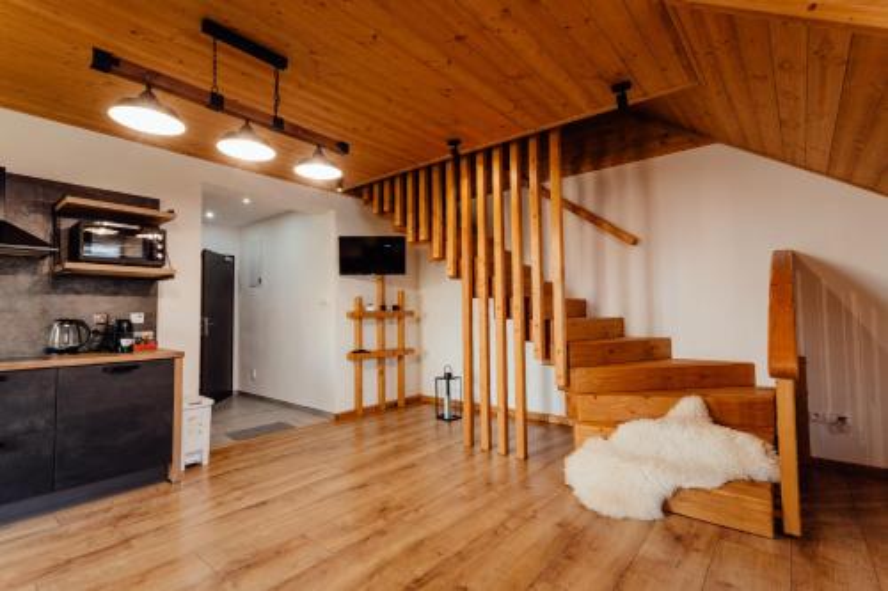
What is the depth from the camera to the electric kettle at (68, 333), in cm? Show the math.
Edges: (47, 336), (90, 336)
Physical size parallel to the image plane ≈ 29.9 cm
Size in pixels = 90 − 47 = 43 px
Focal length ≈ 440 px
Depth = focal length × physical size ÷ size in pixels = 440 × 29.9 ÷ 43 = 306.0 cm
